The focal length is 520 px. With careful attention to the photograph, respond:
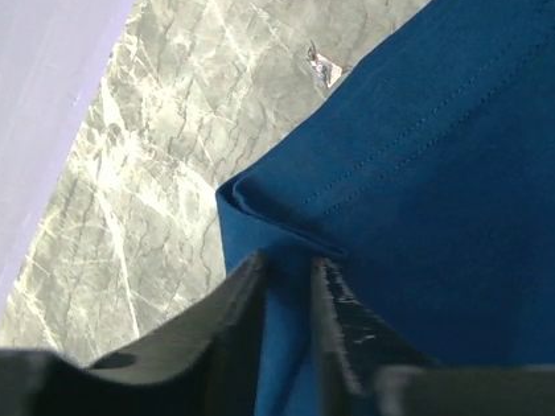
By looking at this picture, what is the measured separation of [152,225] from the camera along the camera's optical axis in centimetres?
20.0

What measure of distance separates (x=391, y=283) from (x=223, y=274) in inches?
2.58

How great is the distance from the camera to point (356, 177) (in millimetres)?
145

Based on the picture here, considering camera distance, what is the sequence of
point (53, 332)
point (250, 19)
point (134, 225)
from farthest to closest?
1. point (53, 332)
2. point (134, 225)
3. point (250, 19)

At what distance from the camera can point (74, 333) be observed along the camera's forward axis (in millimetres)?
227

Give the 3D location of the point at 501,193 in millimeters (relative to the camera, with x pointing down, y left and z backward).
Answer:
(-4, -56, -125)

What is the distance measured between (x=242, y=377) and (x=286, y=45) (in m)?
0.110

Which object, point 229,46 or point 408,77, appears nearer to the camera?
point 408,77

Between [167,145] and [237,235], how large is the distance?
2.06 inches

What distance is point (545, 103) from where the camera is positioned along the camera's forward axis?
0.392 feet

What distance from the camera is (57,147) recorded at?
0.227m

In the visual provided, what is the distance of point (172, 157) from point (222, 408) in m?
0.131

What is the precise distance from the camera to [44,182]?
234 millimetres

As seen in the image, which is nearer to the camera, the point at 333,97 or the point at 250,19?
the point at 333,97

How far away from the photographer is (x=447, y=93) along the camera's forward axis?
0.434 ft

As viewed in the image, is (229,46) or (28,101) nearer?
(229,46)

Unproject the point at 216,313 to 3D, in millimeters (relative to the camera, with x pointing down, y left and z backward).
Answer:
(20, 12, -100)

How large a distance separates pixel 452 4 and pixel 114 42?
13.6 centimetres

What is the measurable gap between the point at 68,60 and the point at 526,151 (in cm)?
17.3

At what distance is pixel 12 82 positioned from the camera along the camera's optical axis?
199 millimetres

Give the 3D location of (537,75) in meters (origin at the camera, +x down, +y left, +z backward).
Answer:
(-0.032, -0.063, -0.121)

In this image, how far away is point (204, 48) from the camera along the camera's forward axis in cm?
18.6

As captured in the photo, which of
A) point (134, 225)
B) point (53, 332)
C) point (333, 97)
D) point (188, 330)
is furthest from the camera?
point (53, 332)
